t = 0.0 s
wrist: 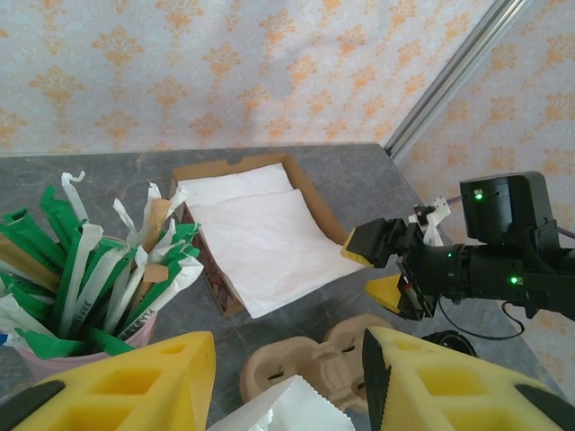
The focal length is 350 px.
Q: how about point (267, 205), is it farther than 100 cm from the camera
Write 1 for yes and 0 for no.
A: 0
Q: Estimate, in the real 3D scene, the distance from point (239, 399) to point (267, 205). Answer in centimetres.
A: 27.9
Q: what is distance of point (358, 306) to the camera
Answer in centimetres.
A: 54.2
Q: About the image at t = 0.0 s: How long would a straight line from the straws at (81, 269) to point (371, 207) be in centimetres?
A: 55.9
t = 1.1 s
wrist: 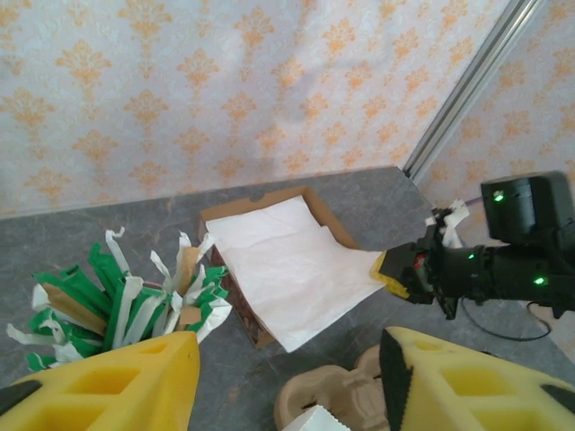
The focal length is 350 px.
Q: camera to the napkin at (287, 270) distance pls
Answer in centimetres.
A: 53.2
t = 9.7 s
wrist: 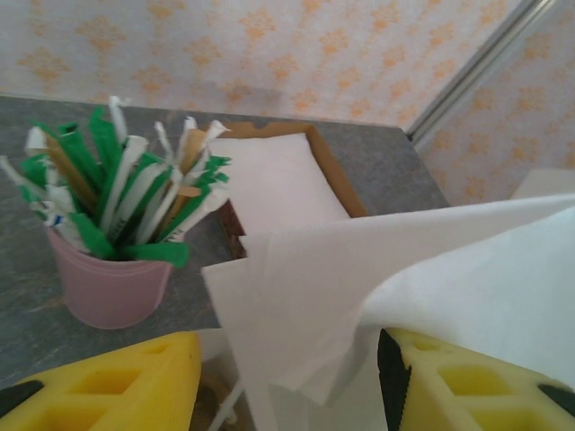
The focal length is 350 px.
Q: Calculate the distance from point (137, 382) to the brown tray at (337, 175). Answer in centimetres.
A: 55.2
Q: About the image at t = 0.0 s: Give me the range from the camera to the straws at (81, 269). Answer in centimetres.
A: 23.7
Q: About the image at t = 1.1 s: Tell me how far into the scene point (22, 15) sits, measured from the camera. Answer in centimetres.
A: 37.1
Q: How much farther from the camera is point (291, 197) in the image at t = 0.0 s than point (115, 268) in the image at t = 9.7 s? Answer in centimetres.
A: 32.1
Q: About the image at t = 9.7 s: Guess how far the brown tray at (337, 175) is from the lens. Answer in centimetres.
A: 59.5
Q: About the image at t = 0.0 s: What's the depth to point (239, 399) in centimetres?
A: 40.4
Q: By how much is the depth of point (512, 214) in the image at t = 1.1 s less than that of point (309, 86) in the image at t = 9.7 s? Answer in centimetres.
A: 35.0
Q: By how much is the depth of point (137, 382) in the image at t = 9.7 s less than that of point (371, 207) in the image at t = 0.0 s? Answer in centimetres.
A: 63.3
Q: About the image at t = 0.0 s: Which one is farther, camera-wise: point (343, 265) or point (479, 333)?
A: point (479, 333)
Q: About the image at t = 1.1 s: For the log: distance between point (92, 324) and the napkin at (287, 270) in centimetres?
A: 28.9
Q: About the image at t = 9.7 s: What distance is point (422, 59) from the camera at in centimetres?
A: 70.0
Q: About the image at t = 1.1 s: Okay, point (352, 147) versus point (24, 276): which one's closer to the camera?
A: point (24, 276)
